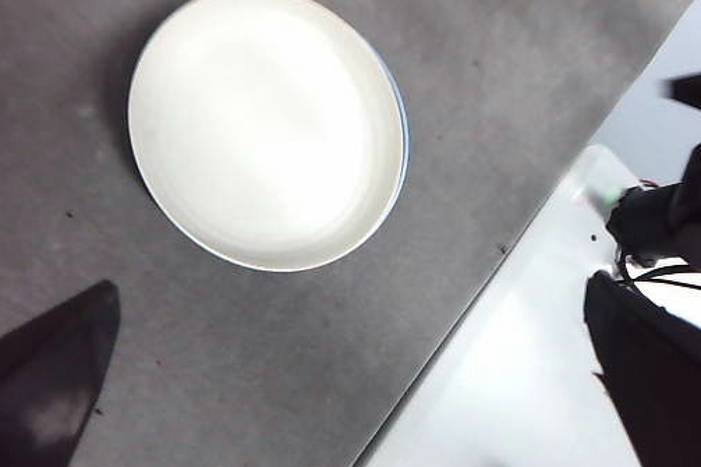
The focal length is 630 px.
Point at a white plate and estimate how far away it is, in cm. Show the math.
Position in the image: (264, 126)
Edges: (161, 24), (372, 234)
Span in pixels = sqrt((372 - 161)^2 + (234 - 24)^2) = 298 px
True span ≈ 20.9 cm
Distance = focal length * true span / span in pixels = 630 * 20.9 / 298 = 44.2 cm
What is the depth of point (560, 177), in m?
0.567
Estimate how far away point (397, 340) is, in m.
0.473
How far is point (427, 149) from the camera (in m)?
0.522
